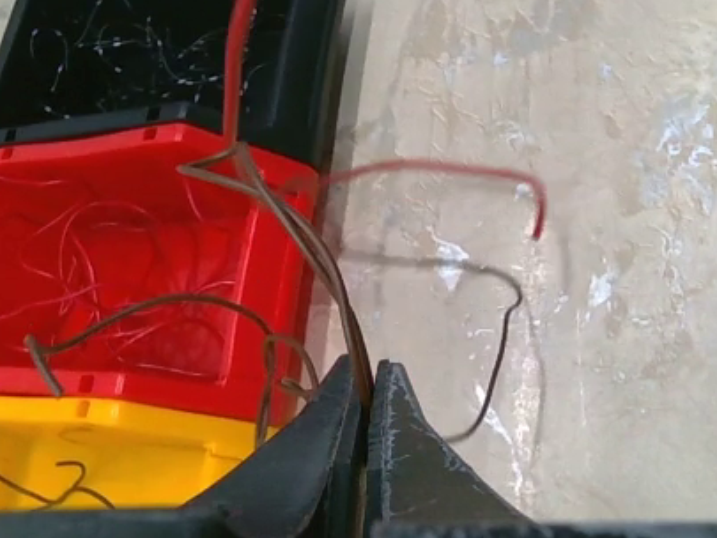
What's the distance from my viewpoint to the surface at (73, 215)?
I'd estimate 374 mm.
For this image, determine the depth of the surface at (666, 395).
About 259 mm from the camera.
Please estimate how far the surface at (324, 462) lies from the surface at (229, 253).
~288 mm
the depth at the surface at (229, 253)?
Its depth is about 368 mm.
